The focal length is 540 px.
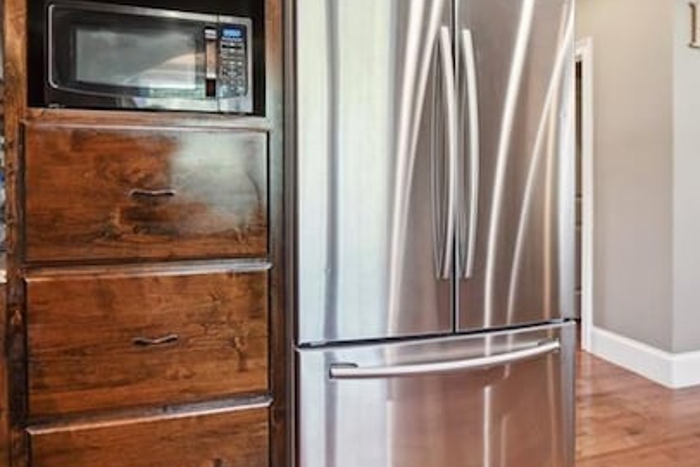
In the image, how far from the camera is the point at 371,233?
1.46m

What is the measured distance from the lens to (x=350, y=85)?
1.43 m

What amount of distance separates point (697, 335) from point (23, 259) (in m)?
3.31

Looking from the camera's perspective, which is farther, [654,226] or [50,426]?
[654,226]

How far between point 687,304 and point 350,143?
8.39 ft

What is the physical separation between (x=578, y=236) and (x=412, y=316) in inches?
108

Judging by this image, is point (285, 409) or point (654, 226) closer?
point (285, 409)

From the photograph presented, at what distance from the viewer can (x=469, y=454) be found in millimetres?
1595

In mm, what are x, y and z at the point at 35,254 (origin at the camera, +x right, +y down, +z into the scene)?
(-819, 50, 1445)

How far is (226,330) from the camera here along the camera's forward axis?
5.19 feet

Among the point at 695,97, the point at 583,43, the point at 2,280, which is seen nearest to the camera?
the point at 2,280

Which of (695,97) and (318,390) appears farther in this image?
(695,97)

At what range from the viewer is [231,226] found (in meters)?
1.56

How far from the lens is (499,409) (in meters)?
1.61

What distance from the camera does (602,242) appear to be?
3498mm

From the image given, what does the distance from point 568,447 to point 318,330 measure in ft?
3.04

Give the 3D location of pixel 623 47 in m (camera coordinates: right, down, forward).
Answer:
(1.71, -1.16, 3.20)

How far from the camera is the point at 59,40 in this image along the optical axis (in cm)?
143

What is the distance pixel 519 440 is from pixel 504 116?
97cm

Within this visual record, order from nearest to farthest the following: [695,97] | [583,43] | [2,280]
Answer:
1. [2,280]
2. [695,97]
3. [583,43]

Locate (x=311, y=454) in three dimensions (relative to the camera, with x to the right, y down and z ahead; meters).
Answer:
(-0.10, 0.59, 1.50)

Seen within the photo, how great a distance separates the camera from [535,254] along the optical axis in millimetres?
1605

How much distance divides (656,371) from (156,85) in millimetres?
3071
